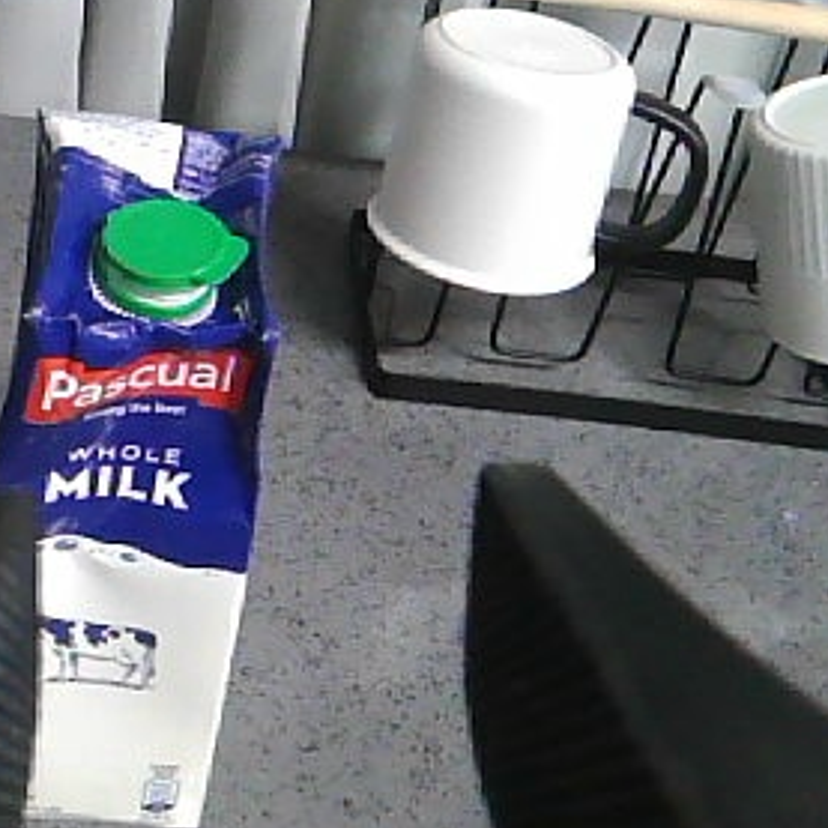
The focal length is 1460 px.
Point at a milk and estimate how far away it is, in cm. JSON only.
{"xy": [141, 506], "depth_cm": 37.7}
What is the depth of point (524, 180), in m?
0.559
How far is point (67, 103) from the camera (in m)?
0.780
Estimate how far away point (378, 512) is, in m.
0.570
